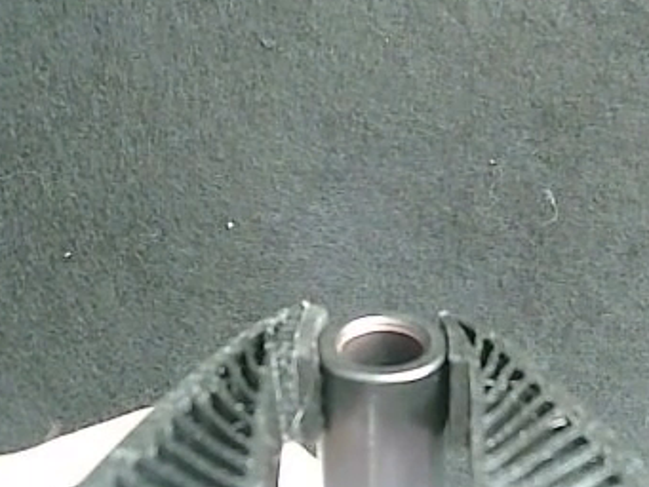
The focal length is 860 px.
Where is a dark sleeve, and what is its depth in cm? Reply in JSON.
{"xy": [381, 463], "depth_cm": 12.3}
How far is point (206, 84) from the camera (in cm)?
23.5
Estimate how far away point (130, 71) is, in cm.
23.2
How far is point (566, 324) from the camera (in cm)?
25.6
